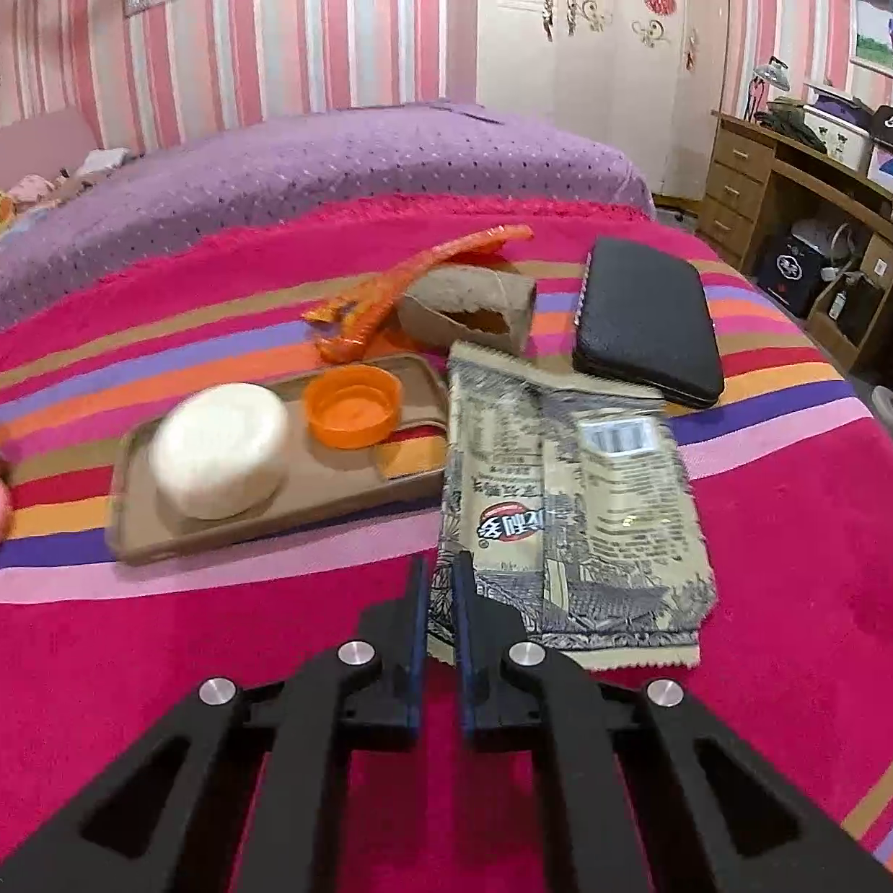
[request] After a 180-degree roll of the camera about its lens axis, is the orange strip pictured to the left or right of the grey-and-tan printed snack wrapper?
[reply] Right.
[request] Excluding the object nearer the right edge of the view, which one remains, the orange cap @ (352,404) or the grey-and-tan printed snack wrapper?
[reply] The orange cap.
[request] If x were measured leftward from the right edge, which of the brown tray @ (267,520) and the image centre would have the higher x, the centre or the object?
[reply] The object.
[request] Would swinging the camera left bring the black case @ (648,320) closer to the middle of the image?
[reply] No.
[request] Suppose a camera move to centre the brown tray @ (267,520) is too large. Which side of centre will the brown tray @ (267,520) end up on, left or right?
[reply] Right.
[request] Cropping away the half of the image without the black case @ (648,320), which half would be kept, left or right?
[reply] Right.
